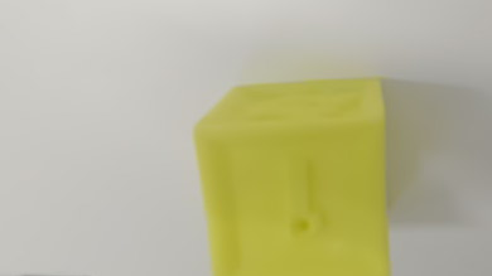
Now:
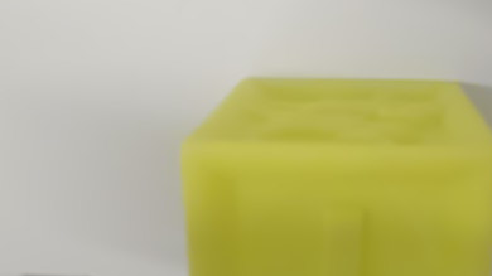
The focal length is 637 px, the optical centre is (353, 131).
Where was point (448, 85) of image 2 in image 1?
[372, 80]
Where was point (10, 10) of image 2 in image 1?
[77, 54]
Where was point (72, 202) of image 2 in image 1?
[126, 180]
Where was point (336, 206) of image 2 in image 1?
[289, 158]
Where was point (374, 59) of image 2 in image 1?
[320, 67]
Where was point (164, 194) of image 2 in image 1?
[188, 170]
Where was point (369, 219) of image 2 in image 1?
[310, 165]
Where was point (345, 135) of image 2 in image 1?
[294, 116]
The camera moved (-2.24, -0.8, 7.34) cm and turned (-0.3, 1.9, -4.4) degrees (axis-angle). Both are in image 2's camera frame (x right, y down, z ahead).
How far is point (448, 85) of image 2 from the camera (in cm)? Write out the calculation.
Match in image 1: (372, 80)
Lens distortion: small
Without the rotation = (372, 80) rotated by (0.3, -1.9, 4.4) degrees = (355, 77)
Shift in x = 355 - 448 = -93 px
Pixels from centre = 355 - 353 = 2 px
Depth = (focal length * move right - pixels from centre * move ahead) / shift = (637 * (-2.24) - 2 * 7.34) / (-93) = (-1426.88 - 14.68) / (-93) = -1441.56 / (-93) = 15.5 cm
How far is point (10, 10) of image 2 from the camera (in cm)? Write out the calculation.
Match in image 1: (77, 54)
Lens distortion: small
Without the rotation = (77, 54) rotated by (0.3, -1.9, 4.4) degrees = (58, 27)
Shift in x = 58 - 10 = 48 px
Pixels from centre = 58 - 353 = -295 px
Depth = (focal length * move right - pixels from centre * move ahead) / shift = (637 * (-2.24) - (-295) * 7.34) / 48 = (-1426.88 - (-2165.3)) / 48 = 738.42 / 48 = 15.4 cm
